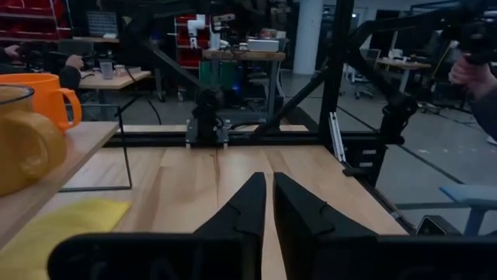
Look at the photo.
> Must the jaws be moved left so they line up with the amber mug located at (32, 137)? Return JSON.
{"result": true}
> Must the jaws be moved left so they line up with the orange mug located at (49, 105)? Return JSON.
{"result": true}
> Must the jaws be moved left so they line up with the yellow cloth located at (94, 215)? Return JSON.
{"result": true}
